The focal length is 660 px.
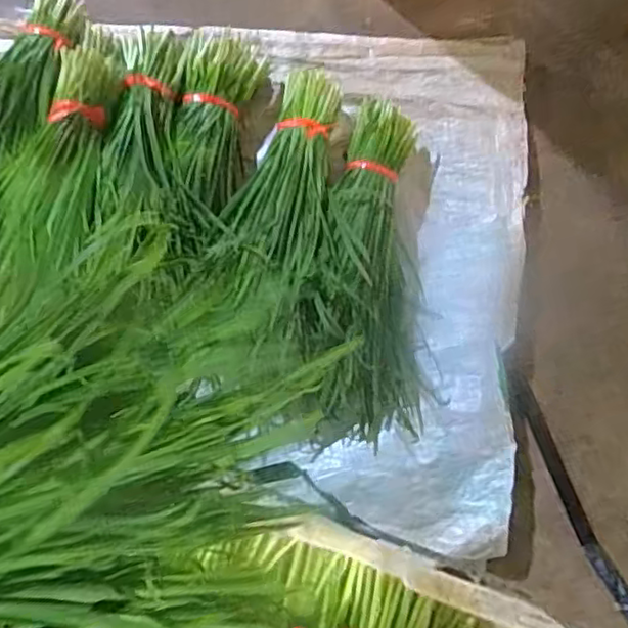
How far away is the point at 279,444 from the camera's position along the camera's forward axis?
97.9cm

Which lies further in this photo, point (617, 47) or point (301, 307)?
point (617, 47)

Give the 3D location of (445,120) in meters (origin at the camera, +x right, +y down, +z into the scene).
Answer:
(0.216, -0.318, 1.086)

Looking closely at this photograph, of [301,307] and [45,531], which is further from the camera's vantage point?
[301,307]

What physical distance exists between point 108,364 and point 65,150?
2.172 feet

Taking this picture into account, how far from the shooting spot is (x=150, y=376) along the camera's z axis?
404 millimetres

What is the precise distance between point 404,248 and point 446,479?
359 millimetres

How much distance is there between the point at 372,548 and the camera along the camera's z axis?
58.8 cm

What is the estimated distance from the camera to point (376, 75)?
112.4 centimetres

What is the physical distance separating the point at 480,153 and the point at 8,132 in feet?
2.363

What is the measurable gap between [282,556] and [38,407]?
16.52 inches

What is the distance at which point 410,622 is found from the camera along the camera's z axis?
2.322 feet

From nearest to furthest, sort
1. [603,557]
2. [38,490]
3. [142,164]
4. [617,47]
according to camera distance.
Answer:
[38,490] → [603,557] → [142,164] → [617,47]

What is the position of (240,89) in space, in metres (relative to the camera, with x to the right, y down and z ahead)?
(-0.117, -0.360, 1.063)

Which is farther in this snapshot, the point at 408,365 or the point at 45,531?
the point at 408,365

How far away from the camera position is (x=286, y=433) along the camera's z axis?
3.202 ft

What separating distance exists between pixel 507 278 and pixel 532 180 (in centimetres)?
18.1

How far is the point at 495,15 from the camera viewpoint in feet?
3.842

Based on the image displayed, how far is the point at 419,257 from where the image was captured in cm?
103.4

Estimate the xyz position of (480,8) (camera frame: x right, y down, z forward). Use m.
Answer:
(0.292, -0.537, 1.164)

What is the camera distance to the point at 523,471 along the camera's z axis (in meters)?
0.919

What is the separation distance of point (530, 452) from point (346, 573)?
1.151ft

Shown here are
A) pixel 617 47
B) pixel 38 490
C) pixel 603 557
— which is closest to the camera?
pixel 38 490
